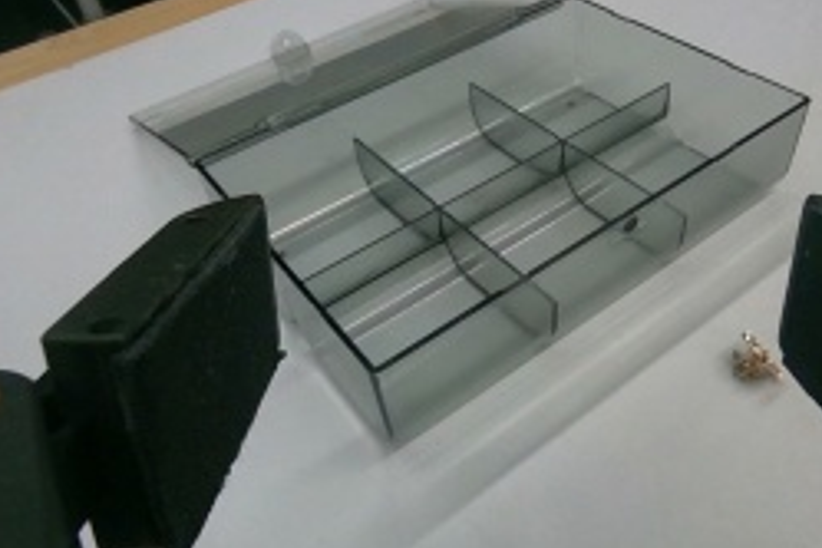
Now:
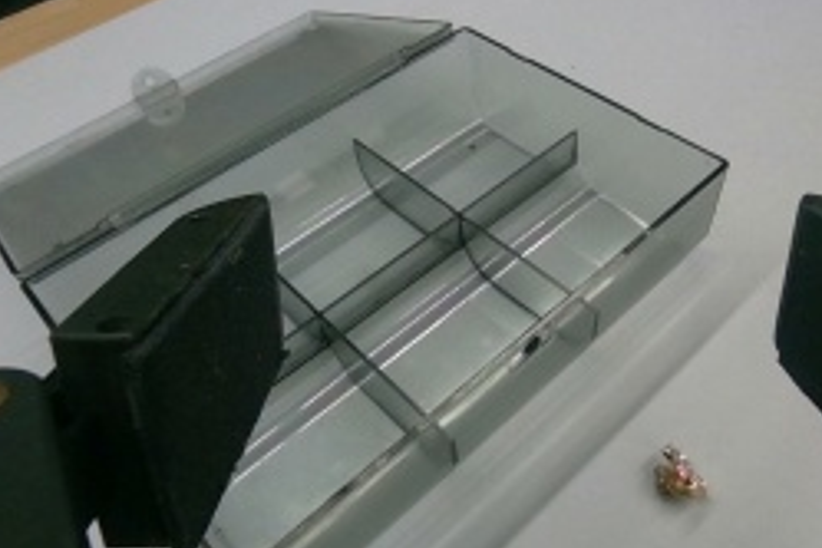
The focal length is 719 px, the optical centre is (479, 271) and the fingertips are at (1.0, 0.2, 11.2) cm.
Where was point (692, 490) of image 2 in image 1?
[767, 369]
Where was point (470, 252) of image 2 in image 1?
[569, 179]
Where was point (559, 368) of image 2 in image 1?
[645, 276]
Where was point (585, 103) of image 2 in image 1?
[679, 55]
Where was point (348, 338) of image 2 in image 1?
[469, 231]
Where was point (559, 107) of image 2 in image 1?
[655, 62]
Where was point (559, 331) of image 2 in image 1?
[647, 239]
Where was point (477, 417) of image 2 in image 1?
[573, 303]
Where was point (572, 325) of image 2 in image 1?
[659, 236]
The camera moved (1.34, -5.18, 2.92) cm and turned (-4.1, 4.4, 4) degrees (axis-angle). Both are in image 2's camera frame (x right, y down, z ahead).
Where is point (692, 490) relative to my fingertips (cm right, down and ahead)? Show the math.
Match in image 1: (767, 369)
Lens distortion: small
With the camera's turn undone = (767, 369) rotated by (4.1, -4.4, -4) degrees = (707, 297)
Parallax in y = 297 - 490 = -193 px
Pixels from centre = 297 - 271 = 26 px
Depth = (focal length × move down - pixels from centre × move ahead) / parallax = (719 × (-5.18) - 26 × 2.92) / (-193) = (-3724.42 - 75.92) / (-193) = -3800.34 / (-193) = 19.7 cm
Right of the camera = (x - centre x) × depth / focal length = (692 - 479) × 19.7 / 719 = 5.8 cm
Down from the camera = (y - centre y) × depth / focal length = (490 - 271) × 19.7 / 719 = 6.0 cm
From the fingertips = (right, down, depth) - fingertips = (5.8, 6.0, 19.7) - (1.0, 0.2, 11.2) = (4.8, 5.8, 8.5) cm
Is that point where the fingertips would close? no
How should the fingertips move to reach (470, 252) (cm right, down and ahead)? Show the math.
Match in image 1: (569, 179)
Lens distortion: small
With the camera's turn undone = (569, 179) rotated by (4.1, -4.4, -4) degrees = (506, 123)
Parallax in y = 123 - 252 = -129 px
Pixels from centre = 123 - 271 = -148 px
Depth = (focal length × move down - pixels from centre × move ahead) / parallax = (719 × (-5.18) - (-148) × 2.92) / (-129) = (-3724.42 - (-432.16)) / (-129) = -3292.26 / (-129) = 25.5 cm
Right of the camera = (x - centre x) × depth / focal length = (470 - 479) × 25.5 / 719 = -0.3 cm
Down from the camera = (y - centre y) × depth / focal length = (252 - 271) × 25.5 / 719 = -0.7 cm
From the fingertips = (right, down, depth) - fingertips = (-0.3, -0.7, 25.5) - (1.0, 0.2, 11.2) = (-1.3, -0.9, 14.3) cm
Is that point where the fingertips would close? no
